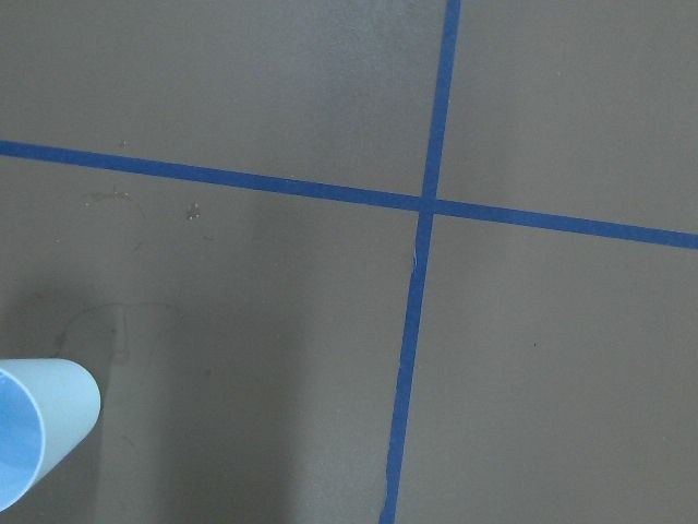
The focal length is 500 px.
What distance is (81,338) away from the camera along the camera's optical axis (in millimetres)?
329

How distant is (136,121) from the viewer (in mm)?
334

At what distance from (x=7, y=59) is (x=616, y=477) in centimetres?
49.2

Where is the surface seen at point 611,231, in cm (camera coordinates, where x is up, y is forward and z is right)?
(1.9, 33.8, 17.6)

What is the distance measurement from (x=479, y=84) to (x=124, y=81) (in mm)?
237

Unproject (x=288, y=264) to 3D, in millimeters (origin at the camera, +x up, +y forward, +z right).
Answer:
(-3, 333, -40)

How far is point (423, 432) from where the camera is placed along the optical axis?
1.085ft

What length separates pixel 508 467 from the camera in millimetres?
331

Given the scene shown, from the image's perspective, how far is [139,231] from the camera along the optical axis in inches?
13.05

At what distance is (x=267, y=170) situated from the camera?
0.335 m

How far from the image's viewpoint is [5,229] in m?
0.330

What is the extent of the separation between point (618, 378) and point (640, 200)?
120mm

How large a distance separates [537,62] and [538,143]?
0.181 ft

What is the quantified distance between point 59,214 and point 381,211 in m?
0.212

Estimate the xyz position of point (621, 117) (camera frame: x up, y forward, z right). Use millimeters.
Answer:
(97, 340, 184)

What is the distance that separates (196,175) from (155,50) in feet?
0.291

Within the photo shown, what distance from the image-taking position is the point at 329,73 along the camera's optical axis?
338 mm

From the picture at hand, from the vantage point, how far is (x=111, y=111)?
334 mm
